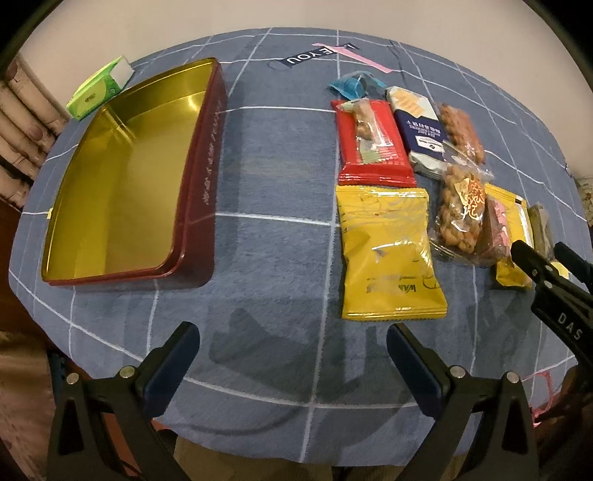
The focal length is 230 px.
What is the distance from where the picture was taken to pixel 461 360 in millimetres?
124

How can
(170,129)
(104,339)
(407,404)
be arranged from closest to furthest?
1. (407,404)
2. (104,339)
3. (170,129)

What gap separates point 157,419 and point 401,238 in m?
0.226

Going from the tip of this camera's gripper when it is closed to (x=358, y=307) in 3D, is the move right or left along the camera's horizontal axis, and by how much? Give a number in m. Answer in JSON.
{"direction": "right", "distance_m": 0.040}

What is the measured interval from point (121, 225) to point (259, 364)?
0.174 meters

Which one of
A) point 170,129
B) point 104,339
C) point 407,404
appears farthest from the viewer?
point 170,129

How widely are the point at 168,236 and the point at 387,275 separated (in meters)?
0.163

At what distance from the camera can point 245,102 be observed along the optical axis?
7.93 inches

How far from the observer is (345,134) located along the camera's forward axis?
0.167 meters

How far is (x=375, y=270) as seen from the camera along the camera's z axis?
132 mm

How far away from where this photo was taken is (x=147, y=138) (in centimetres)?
19.7

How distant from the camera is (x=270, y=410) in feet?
0.410

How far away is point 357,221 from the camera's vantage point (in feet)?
0.480

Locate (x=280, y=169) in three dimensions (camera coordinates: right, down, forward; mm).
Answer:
(-9, -69, 174)

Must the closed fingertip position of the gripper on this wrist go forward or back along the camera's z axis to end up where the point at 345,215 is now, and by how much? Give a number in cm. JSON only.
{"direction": "forward", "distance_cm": 2.3}

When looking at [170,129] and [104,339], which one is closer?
[104,339]

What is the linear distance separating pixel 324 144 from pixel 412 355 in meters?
0.172

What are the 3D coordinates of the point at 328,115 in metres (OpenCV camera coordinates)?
(0.035, -0.135, 0.189)

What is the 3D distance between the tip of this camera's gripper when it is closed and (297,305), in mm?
15

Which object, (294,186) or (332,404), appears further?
(294,186)

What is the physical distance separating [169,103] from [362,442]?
392 mm

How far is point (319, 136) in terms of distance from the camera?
0.182 m

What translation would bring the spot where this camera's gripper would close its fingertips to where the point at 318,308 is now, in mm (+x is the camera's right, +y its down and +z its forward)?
(17, -1, 13)

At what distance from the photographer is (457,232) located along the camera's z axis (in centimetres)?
13.5

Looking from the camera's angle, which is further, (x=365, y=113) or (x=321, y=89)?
(x=321, y=89)

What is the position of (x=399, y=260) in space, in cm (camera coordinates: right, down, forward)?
(6.6, 0.3, 13.0)

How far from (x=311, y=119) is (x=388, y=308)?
0.177m
